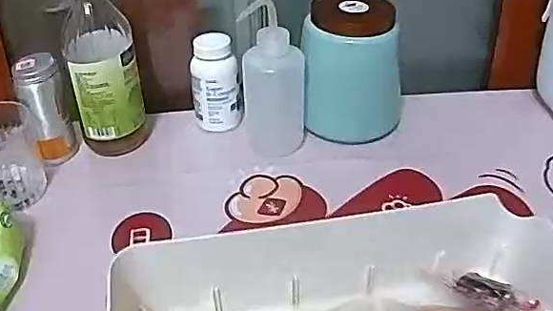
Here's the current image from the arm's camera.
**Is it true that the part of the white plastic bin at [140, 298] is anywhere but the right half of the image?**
Yes.

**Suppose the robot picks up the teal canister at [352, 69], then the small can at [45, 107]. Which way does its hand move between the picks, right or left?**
Left.

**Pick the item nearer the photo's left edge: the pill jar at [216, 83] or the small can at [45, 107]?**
The small can.

